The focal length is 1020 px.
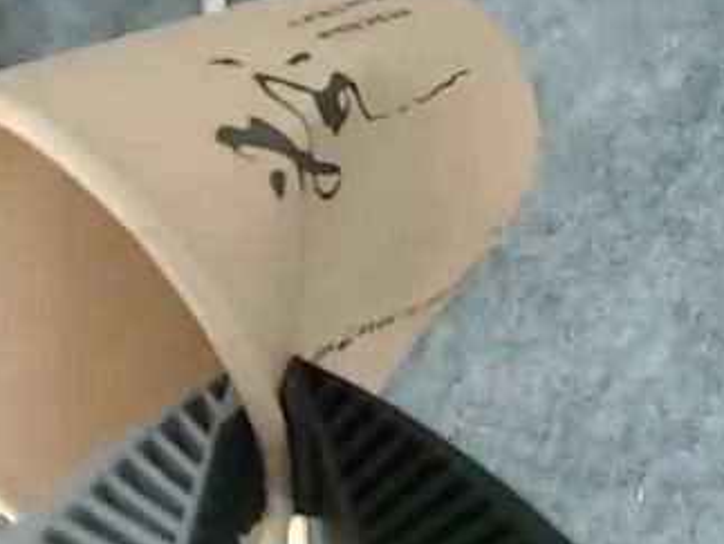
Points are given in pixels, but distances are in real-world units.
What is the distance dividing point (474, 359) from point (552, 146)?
56 millimetres

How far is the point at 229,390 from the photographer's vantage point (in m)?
0.124

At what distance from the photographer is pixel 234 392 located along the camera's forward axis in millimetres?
123

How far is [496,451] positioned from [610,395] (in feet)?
0.106

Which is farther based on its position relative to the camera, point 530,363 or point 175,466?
point 530,363

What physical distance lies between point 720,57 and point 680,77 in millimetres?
10

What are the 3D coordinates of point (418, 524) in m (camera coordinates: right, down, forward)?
(0.005, 0.025, 0.100)

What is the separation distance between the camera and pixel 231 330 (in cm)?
11.9

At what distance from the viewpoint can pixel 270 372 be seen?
0.412 feet

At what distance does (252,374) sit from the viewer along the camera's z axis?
12.3cm

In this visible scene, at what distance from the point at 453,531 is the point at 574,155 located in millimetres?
165

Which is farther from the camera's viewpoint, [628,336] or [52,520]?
[628,336]

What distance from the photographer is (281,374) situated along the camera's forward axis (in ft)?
0.425

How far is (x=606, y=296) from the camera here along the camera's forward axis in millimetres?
255

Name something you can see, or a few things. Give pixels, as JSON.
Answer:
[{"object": "paper cup", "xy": [335, 173]}]

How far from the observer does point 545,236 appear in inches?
9.93

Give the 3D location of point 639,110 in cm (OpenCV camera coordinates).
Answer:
(6.7, -3.9, 24.6)
